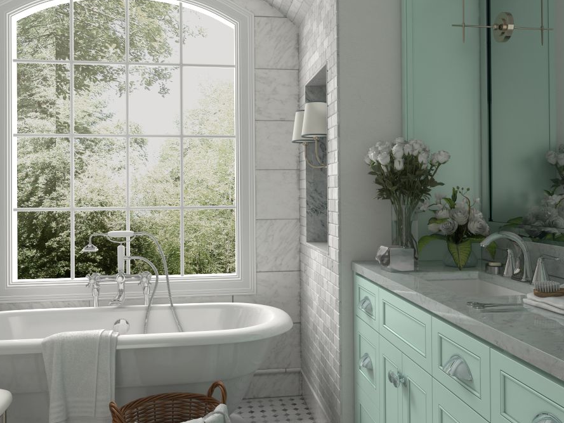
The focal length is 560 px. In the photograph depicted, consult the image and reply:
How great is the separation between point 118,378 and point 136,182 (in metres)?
6.26

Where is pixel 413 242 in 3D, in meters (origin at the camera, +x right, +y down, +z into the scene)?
(0.64, 0.15, 2.75)

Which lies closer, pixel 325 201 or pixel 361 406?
pixel 361 406

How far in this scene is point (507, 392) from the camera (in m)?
1.49

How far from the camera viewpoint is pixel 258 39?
4100 millimetres

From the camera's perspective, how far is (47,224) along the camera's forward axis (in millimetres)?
8822

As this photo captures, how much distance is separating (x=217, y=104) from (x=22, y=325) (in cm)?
603

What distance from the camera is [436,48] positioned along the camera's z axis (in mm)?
2974

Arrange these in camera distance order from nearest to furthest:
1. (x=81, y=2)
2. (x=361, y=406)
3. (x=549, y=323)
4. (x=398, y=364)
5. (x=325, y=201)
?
1. (x=549, y=323)
2. (x=398, y=364)
3. (x=361, y=406)
4. (x=325, y=201)
5. (x=81, y=2)

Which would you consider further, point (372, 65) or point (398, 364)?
point (372, 65)

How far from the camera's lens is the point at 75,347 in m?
2.89

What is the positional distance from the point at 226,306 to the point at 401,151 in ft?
5.82

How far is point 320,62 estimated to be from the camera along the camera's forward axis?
11.0ft

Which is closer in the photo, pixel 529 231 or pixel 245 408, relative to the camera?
pixel 529 231

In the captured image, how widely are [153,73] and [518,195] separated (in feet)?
24.1

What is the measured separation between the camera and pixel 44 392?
3.03m

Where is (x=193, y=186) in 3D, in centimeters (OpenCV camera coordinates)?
(-143, -40, 911)

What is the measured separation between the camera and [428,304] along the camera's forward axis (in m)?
1.97

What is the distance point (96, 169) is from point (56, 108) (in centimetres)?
112

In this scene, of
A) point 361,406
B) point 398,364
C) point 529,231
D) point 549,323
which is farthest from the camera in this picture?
point 361,406

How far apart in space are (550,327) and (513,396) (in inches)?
8.6

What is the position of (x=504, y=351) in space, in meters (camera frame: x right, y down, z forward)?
(0.60, 0.38, 1.53)

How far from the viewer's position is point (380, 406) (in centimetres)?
257
